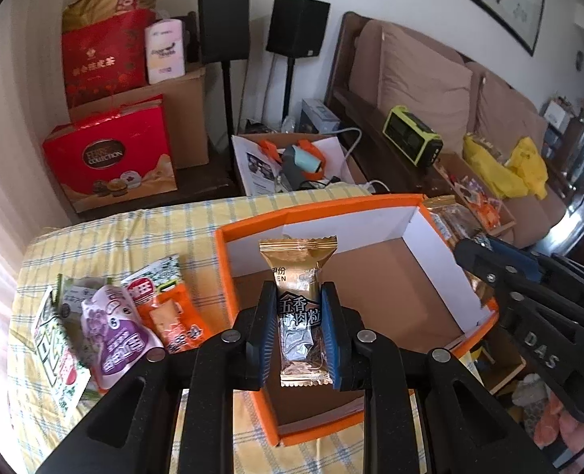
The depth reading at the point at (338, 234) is 275 mm.
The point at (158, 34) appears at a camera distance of 366 mm.
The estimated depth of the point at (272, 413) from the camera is 124 mm.
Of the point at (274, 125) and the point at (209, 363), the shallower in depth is the point at (209, 363).
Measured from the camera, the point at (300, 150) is 661 mm away.
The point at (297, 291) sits 111 mm from the camera.
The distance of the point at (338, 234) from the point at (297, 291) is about 173 mm.
